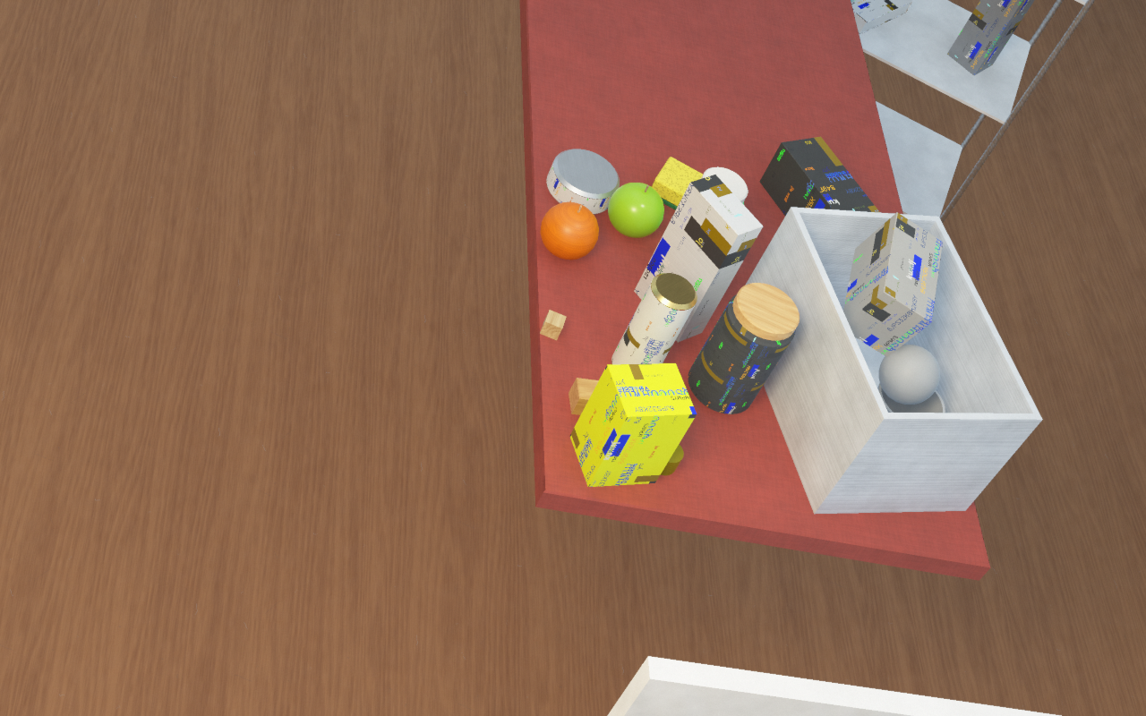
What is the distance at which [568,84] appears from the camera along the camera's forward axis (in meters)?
2.172

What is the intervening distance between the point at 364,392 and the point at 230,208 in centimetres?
46.8

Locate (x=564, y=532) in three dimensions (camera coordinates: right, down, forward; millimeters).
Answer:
(-15, 299, 2847)

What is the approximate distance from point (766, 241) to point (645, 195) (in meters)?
0.201

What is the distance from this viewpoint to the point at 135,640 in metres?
2.457

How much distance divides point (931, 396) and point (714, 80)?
0.614 metres

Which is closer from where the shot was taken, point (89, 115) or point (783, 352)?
point (783, 352)

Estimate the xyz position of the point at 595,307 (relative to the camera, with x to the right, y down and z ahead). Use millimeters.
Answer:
(26, -58, 1917)

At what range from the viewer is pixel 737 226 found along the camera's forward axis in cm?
180.4

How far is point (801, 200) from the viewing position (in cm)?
210.7

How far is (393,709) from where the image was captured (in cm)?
252.1

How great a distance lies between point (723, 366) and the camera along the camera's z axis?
181.8cm

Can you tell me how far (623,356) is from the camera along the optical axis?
6.023 feet

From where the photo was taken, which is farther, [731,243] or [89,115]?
[89,115]

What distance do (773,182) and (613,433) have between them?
0.595 metres

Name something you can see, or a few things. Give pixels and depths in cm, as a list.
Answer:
- cube (552,325): 184.7 cm
- box (893,285): 178.4 cm

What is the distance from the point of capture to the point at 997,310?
3637mm

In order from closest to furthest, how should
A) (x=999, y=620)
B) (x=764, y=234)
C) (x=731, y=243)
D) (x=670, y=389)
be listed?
(x=670, y=389), (x=731, y=243), (x=764, y=234), (x=999, y=620)
